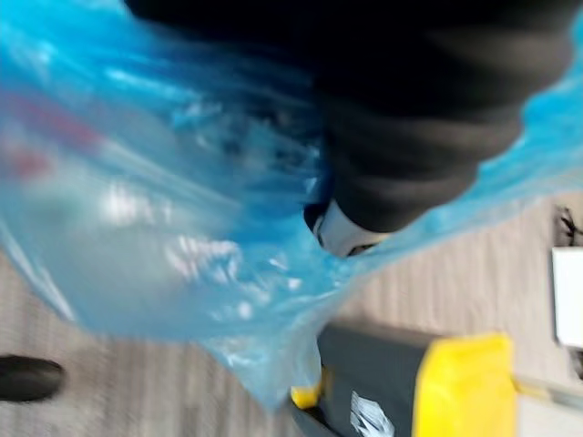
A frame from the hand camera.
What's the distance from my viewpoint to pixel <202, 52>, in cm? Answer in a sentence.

It's about 7.6 centimeters away.

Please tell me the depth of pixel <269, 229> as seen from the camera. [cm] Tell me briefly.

Approximately 10.8 centimeters.

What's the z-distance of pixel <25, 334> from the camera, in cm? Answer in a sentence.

The depth is 46.6 centimeters.

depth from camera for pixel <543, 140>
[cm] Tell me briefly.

13.6 centimeters from the camera.

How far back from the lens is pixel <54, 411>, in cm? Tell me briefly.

Estimated at 48.2 centimeters.

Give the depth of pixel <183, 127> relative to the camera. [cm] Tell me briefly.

Looks like 9.6 centimeters.

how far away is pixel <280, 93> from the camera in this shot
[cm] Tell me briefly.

8.1 centimeters or so.

